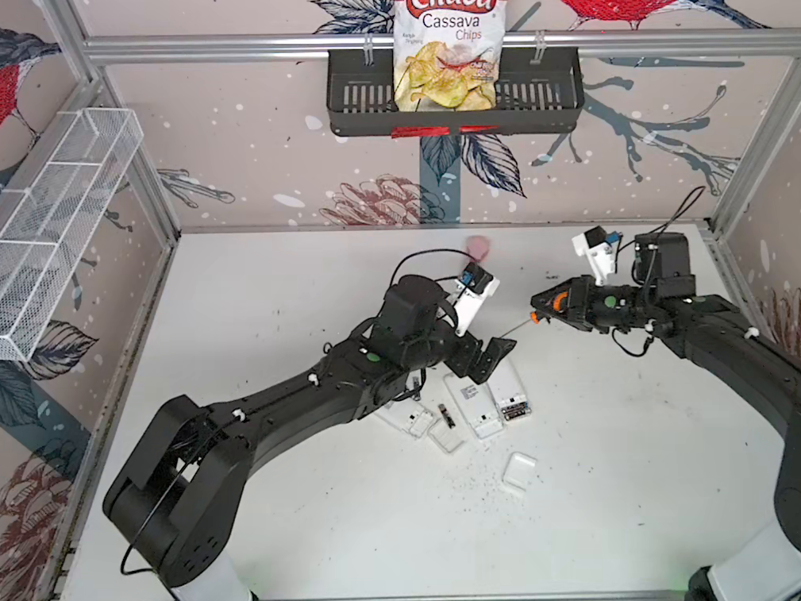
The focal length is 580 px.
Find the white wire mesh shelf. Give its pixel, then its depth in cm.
(2, 302), 72.0 cm
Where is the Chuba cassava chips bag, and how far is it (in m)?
(449, 3), 0.841 m
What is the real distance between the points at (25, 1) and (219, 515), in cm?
83.1
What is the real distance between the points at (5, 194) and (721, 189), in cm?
127.5
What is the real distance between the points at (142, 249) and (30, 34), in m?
0.455
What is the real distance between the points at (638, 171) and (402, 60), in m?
0.580
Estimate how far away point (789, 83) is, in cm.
100.8
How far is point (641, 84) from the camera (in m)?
1.035
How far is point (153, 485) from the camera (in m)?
0.477
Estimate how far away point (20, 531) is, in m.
0.811
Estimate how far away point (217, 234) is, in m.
1.269
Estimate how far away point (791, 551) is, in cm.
51.7
